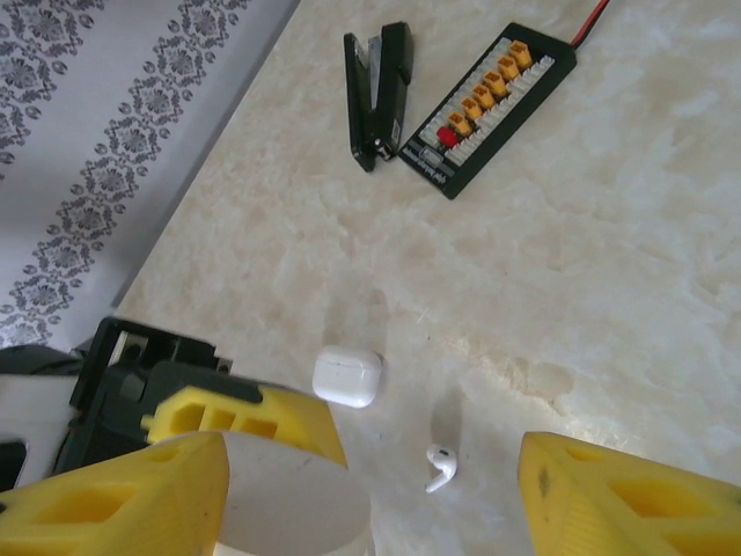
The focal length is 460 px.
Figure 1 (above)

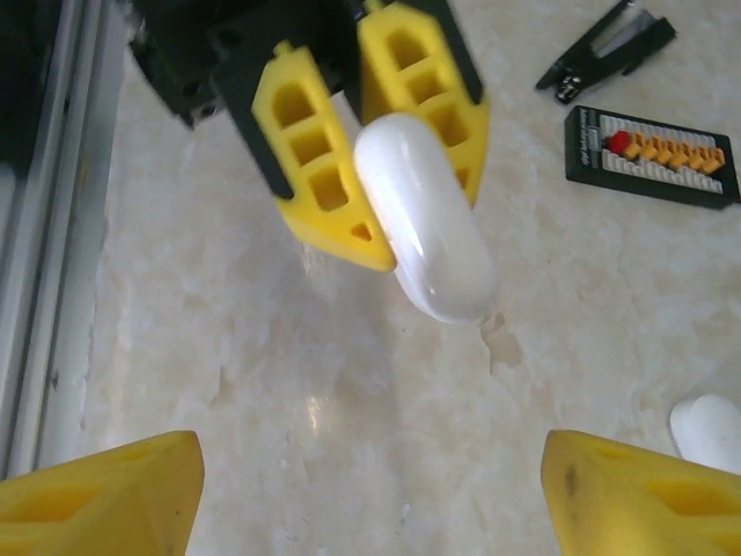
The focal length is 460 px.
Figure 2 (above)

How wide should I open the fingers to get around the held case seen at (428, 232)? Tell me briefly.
Looks like 23 mm.

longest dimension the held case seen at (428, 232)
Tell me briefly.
Around 57 mm long.

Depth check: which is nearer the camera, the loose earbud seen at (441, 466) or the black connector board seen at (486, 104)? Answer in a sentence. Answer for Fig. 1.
The closer one is the loose earbud.

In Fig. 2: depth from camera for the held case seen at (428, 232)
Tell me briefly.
112 mm.

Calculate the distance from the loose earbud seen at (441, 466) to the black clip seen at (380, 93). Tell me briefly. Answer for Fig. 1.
Best guess: 323 mm.

